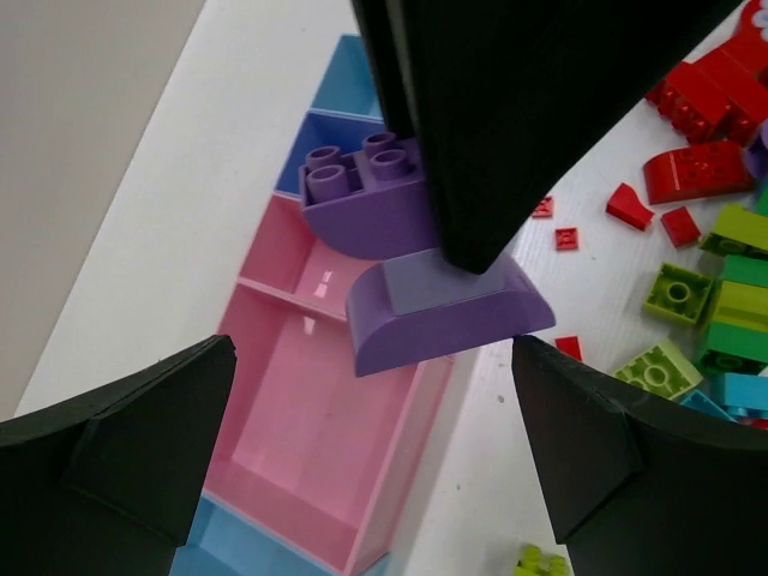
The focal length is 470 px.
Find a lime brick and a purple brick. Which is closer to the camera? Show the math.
Lime brick: at (678, 294), depth ~ 30.8 cm
Purple brick: at (423, 282), depth ~ 12.6 cm
Comparison: 12.6 < 30.8
Closer to the camera: purple brick
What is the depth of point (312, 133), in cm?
39.2
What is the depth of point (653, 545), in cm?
7.3
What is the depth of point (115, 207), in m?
0.542
